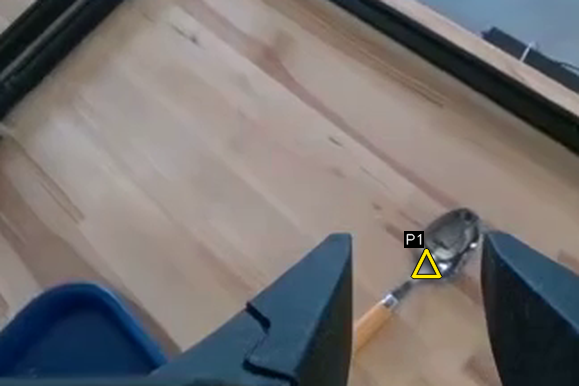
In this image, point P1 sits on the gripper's right.
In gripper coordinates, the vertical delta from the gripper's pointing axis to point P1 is 181 millimetres down.
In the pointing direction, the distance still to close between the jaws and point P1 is 297 millimetres.
